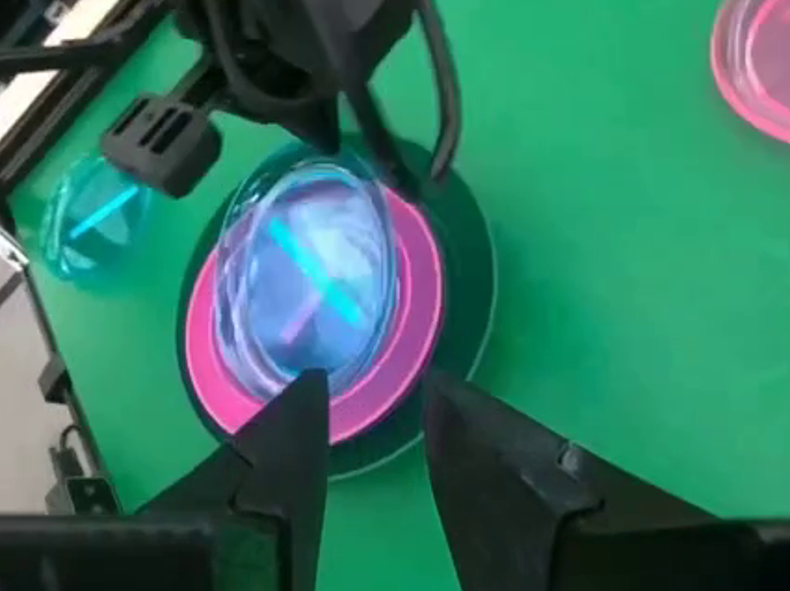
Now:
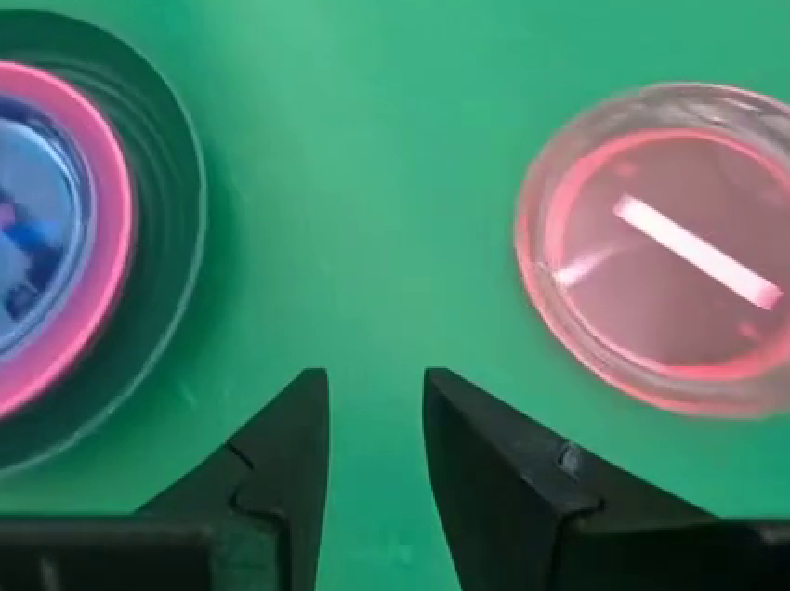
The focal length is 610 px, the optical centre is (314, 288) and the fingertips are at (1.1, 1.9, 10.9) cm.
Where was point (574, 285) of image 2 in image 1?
[771, 88]
